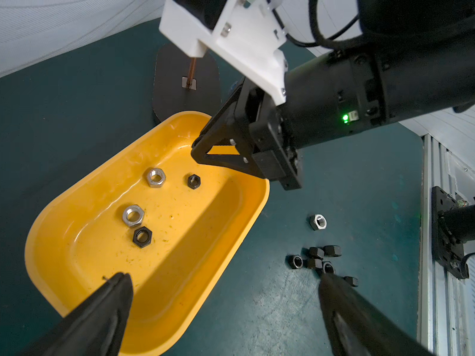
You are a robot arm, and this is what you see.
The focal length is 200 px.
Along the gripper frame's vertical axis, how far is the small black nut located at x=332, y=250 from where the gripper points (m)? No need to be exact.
down 0.15
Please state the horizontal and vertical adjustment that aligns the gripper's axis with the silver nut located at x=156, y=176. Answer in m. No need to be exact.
left 0.10; down 0.04
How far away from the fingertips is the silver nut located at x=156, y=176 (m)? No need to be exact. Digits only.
0.22
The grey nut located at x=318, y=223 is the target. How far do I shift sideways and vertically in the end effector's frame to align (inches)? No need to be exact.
right 6; down 6
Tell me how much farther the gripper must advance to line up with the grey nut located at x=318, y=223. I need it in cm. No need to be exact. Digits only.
21
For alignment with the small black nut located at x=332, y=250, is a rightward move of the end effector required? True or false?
true
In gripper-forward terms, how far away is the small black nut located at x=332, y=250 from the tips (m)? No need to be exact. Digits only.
0.16
